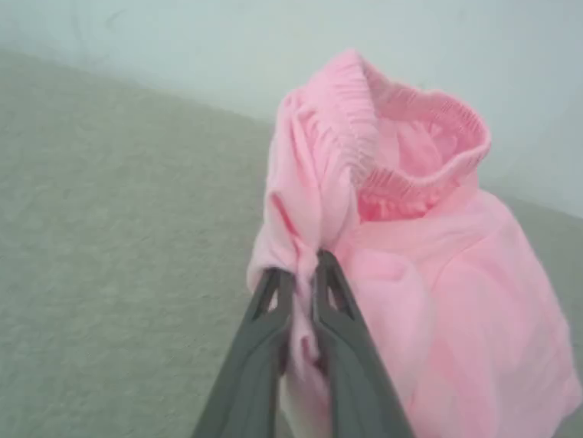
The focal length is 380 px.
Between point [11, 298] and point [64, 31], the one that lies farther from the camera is point [64, 31].
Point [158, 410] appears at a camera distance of 152 millimetres.
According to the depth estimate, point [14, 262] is 172 millimetres from the camera.
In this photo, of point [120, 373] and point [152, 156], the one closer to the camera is point [120, 373].
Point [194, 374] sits 165 millimetres from the camera.
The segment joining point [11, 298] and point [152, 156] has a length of 120 millimetres.
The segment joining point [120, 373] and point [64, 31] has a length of 405 millimetres.
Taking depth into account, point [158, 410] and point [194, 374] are 19 millimetres apart.
